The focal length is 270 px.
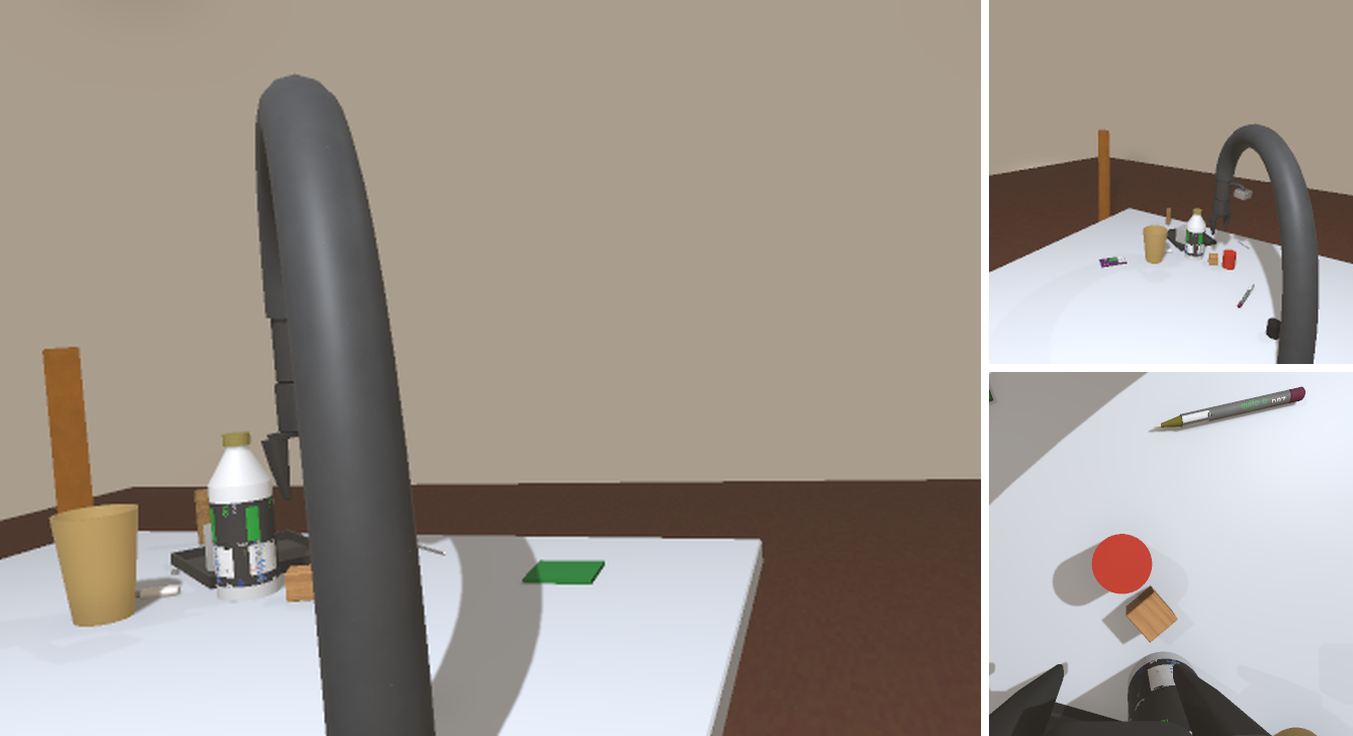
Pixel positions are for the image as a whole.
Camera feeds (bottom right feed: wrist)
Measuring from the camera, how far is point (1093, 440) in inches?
9.49

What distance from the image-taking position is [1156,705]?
188 millimetres

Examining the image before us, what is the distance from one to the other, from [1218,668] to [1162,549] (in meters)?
0.128

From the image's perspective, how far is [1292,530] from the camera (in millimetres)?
280

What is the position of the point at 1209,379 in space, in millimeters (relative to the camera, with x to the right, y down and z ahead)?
(32, -156, 256)

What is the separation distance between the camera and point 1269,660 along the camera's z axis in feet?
0.939

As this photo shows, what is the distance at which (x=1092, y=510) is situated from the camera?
0.245 meters

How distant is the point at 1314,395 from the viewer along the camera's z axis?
274 millimetres

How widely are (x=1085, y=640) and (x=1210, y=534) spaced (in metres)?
0.156

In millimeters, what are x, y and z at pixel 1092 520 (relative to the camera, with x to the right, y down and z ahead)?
(-74, -32, 246)

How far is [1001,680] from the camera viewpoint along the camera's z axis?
24.1 centimetres

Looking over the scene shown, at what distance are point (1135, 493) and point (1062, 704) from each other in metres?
0.215

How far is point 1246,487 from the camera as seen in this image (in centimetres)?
26.9
